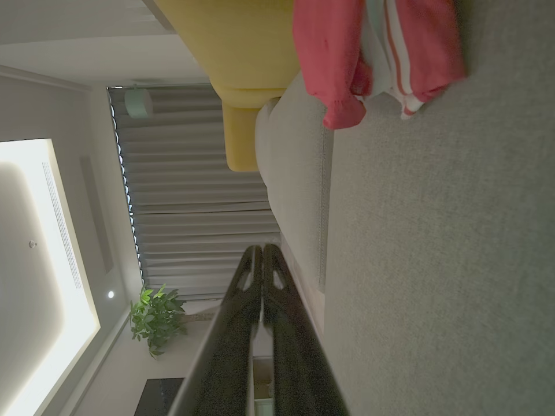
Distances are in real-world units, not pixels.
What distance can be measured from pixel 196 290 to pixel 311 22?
13.839 feet

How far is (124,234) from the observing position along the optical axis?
366.0cm

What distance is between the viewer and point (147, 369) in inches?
111.82

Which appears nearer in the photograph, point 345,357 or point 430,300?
point 430,300

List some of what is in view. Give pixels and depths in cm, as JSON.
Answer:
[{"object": "garment", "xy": [381, 52], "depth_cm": 17.6}]

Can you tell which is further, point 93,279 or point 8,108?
point 93,279

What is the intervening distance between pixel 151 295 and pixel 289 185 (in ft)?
10.645

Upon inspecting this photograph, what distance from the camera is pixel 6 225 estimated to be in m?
2.104

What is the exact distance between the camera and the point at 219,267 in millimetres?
3989

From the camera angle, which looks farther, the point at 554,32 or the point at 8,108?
the point at 8,108

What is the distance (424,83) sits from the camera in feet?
0.518

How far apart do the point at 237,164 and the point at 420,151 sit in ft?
8.988

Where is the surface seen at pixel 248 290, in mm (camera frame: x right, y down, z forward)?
(-8, 23, 79)

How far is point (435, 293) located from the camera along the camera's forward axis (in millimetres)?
165

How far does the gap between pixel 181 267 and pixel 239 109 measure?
2.383 metres

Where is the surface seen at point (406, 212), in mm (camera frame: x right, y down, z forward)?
(85, 4, 194)

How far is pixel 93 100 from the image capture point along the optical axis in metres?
3.215

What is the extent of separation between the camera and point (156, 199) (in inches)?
143.19
